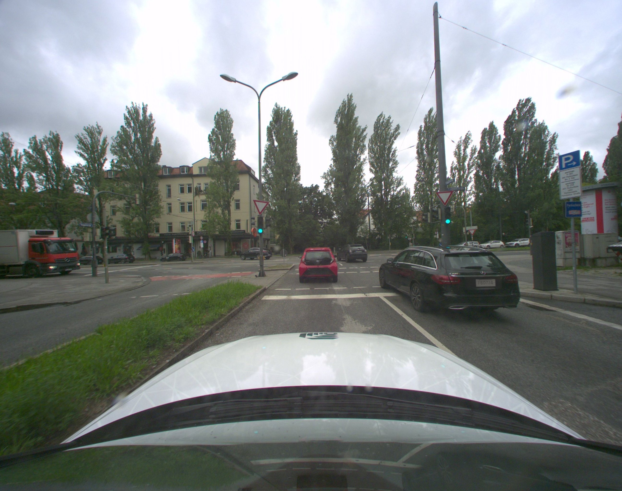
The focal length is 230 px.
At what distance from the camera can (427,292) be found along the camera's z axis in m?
4.76

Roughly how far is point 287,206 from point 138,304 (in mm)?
35002

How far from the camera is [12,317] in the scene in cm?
606

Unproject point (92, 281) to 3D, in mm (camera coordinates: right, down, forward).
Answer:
(-12206, 2013, 12725)

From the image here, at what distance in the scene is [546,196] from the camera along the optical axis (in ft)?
142

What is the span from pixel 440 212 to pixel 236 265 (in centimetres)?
4229

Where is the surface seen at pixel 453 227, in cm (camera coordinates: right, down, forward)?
(3072, -369, 5180)

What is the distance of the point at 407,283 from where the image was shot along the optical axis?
5.86 metres

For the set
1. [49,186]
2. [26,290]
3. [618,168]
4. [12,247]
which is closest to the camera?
[26,290]

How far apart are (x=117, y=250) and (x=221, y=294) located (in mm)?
61122

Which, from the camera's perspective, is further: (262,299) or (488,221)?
(488,221)

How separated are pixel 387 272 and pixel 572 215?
5039 millimetres

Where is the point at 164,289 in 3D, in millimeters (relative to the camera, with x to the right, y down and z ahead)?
(-6141, 1831, 9457)

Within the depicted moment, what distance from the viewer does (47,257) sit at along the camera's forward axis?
1782 centimetres

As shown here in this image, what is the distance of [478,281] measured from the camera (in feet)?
13.9

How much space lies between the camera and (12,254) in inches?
693

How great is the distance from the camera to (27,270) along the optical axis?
707 inches

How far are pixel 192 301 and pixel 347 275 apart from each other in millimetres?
7849

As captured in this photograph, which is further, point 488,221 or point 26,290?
point 488,221

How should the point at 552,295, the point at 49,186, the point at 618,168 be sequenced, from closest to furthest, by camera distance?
the point at 552,295 < the point at 618,168 < the point at 49,186

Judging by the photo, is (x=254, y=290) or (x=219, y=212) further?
(x=219, y=212)

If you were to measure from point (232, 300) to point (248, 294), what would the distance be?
125 centimetres

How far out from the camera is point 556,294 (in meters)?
6.12
